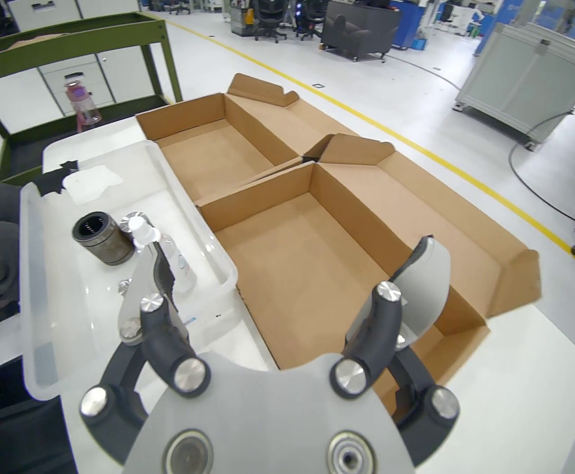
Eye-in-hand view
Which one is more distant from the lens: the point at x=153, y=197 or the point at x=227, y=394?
point at x=153, y=197
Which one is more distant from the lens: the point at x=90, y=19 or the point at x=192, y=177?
point at x=90, y=19
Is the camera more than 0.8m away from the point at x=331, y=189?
no
